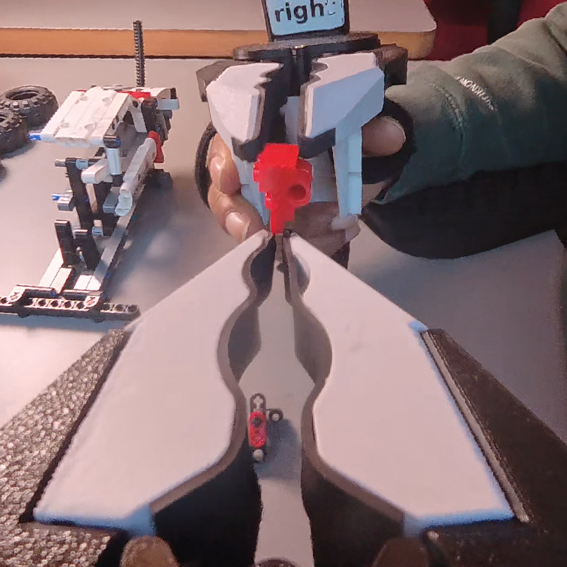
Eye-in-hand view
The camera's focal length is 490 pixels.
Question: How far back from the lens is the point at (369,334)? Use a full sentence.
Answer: From the viewpoint of this photo, the point at (369,334) is 3.8 inches away.

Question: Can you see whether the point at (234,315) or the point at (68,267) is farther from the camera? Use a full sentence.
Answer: In this photo, of the point at (234,315) and the point at (68,267), the more distant one is the point at (68,267).

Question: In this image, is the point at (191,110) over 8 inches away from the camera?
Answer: Yes

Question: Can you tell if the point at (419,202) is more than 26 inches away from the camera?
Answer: No

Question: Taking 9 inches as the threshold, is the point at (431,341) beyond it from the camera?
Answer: No

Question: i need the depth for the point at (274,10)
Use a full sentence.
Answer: The point at (274,10) appears at a camera distance of 10.1 inches.

